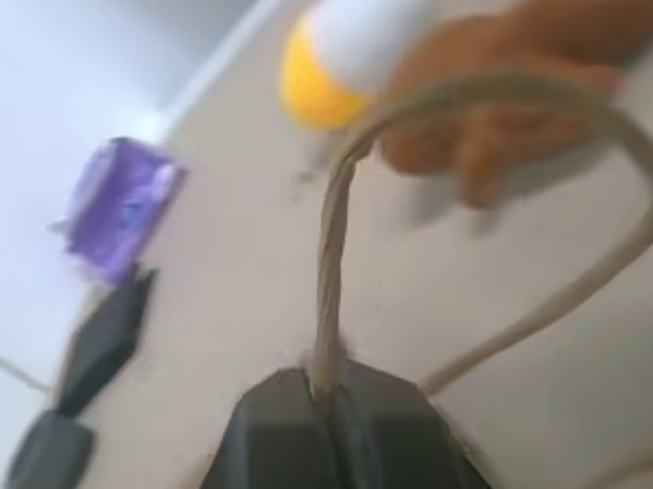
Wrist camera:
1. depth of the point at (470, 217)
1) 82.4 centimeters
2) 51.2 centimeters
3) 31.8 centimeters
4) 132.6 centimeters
3
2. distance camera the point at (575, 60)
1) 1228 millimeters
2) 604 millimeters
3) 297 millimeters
3
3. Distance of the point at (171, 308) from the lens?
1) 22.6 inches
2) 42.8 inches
1
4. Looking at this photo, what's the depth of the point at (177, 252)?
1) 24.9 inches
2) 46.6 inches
1
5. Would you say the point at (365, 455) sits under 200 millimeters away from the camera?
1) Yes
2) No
1
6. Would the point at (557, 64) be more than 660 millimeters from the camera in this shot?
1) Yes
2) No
2
